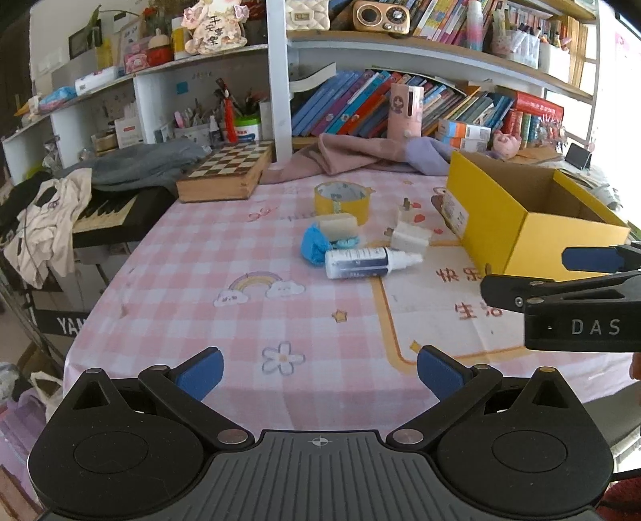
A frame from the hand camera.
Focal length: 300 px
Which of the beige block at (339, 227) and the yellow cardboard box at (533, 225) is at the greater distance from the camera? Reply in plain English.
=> Of the beige block at (339, 227) and the yellow cardboard box at (533, 225), the one sitting further away is the beige block.
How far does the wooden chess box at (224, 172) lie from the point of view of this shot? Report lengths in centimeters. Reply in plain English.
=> The distance from the camera to the wooden chess box at (224, 172) is 52.7 centimeters.
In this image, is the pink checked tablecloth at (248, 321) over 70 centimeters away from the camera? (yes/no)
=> No
